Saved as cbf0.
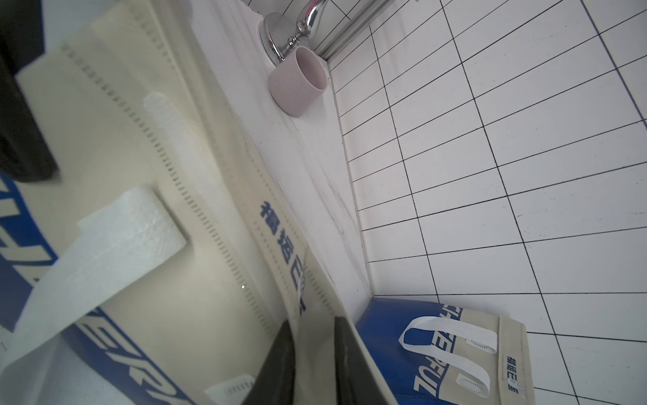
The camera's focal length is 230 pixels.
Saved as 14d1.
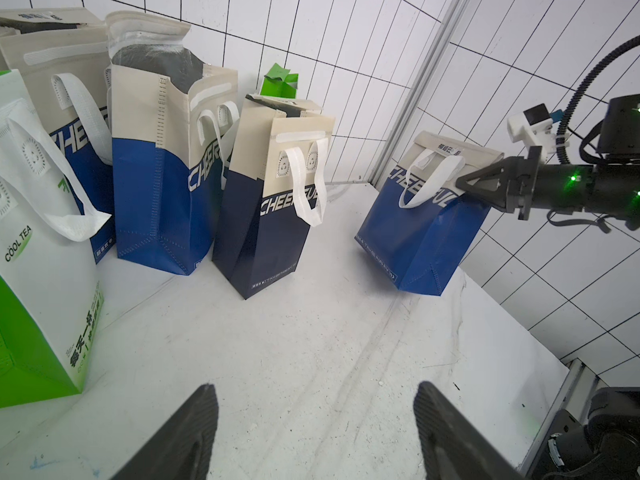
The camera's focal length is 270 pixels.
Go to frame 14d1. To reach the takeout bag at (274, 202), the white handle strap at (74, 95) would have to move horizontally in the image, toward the right.
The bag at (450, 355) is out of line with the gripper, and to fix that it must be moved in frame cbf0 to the left.
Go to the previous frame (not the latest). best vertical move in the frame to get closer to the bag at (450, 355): down
